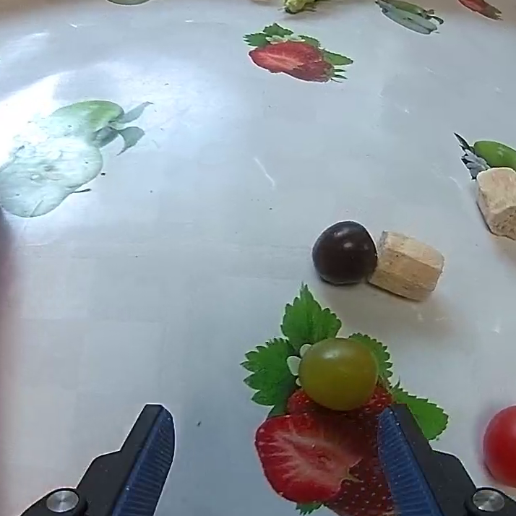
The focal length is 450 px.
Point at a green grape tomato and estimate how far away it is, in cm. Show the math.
Pixel: (339, 373)
Edge pixels: (300, 386), (379, 362)
Size in pixels = √((379 - 300)² + (386 - 362)²) = 83 px
Actual size ≈ 2.8 cm
Depth = focal length × actual size / size in pixels = 450 × 2.8 / 83 = 15.2 cm
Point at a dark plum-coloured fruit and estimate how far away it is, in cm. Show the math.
Pixel: (345, 251)
Edge pixels: (312, 262), (375, 245)
Size in pixels = √((375 - 312)² + (262 - 245)²) = 65 px
Actual size ≈ 2.6 cm
Depth = focal length × actual size / size in pixels = 450 × 2.6 / 65 = 18.0 cm
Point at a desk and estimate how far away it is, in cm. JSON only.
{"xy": [189, 129], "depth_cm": 22.8}
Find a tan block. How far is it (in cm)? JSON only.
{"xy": [406, 266], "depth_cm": 17.3}
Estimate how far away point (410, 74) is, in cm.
30.0
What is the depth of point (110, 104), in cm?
23.3
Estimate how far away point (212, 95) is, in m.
0.25
